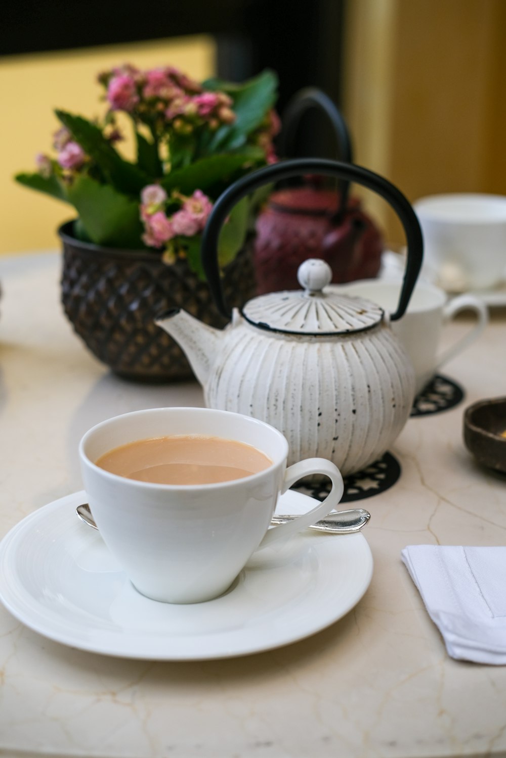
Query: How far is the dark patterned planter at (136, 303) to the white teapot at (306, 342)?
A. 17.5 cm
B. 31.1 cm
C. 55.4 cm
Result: A
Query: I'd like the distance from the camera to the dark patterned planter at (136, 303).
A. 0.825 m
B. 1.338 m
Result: A
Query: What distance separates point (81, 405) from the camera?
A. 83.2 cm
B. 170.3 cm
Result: A
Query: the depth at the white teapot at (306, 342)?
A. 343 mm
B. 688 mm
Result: B
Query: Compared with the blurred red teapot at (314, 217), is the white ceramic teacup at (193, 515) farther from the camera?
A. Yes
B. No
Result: B
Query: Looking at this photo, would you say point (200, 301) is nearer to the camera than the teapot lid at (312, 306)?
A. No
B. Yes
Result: A
